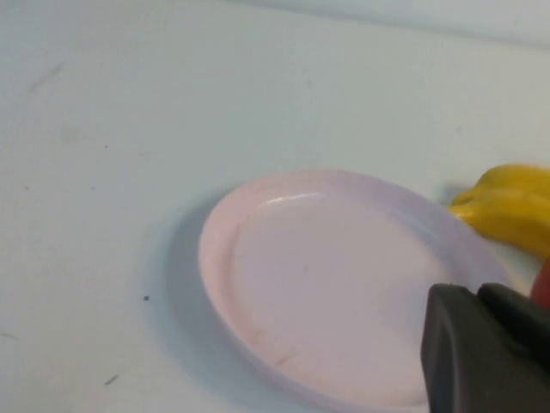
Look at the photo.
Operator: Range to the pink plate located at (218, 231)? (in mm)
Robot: 319 mm
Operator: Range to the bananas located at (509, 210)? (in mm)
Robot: 360 mm
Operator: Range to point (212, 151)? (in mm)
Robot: 408 mm
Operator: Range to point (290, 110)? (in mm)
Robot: 483 mm
